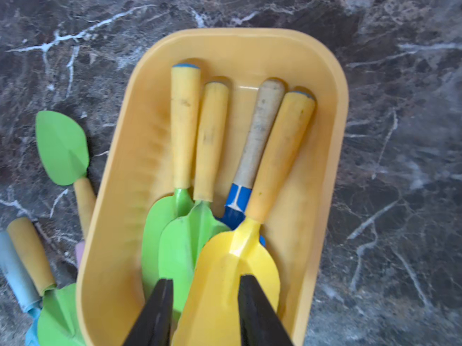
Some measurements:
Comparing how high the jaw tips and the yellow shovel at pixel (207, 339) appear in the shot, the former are higher.
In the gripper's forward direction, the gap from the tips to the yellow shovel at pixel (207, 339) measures 3.2 cm.
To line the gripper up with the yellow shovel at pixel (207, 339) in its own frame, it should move 0.4 cm to the right and 9.1 cm down.
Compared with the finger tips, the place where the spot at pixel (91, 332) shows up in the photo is lower.
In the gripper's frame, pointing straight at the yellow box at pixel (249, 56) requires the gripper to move up.
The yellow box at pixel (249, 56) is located 16.0 cm from the end effector's fingertips.
